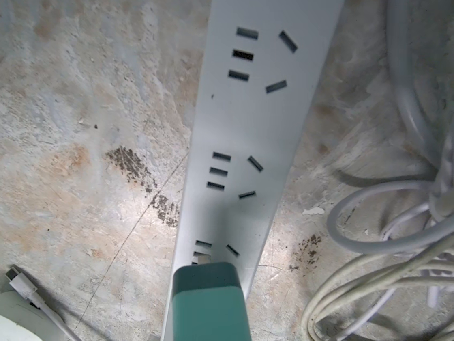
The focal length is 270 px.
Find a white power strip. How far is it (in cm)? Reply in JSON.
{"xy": [273, 10], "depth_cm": 9.0}
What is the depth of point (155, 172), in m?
0.152
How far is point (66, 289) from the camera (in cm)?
20.1
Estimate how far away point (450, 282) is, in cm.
12.8
